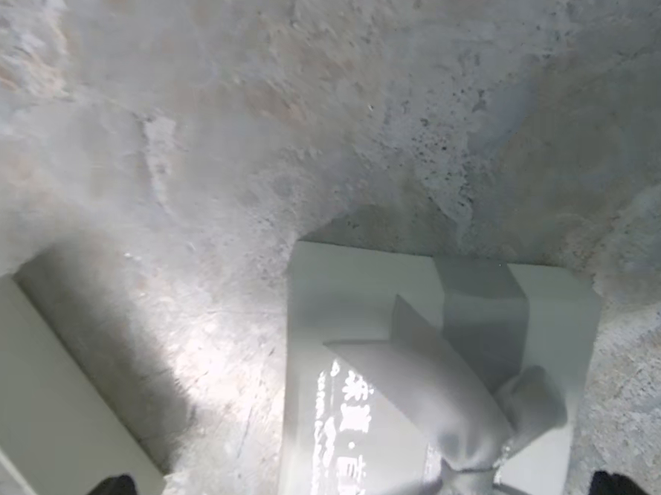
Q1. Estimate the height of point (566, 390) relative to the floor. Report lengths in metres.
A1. 0.026 metres

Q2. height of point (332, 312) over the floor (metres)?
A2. 0.024 metres

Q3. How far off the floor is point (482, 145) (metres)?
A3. 0.000 metres

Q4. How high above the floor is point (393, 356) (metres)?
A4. 0.028 metres

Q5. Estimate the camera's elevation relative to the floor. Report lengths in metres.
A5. 0.133 metres

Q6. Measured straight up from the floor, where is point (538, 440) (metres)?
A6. 0.027 metres

